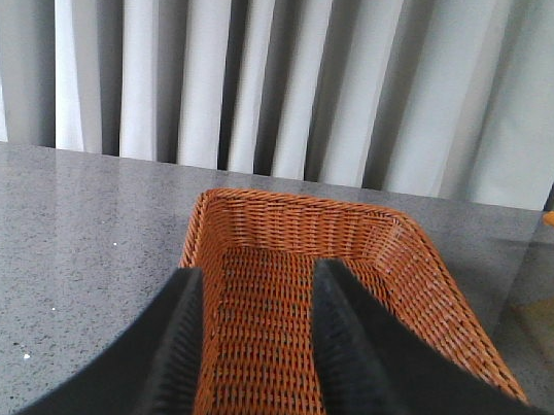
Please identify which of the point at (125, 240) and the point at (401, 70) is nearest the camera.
the point at (125, 240)

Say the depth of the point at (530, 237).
71.8 cm

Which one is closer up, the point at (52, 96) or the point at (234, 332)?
the point at (234, 332)

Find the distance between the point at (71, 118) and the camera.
71.7 cm

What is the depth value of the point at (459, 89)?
71.6 cm

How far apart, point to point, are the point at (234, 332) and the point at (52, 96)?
50.8 cm

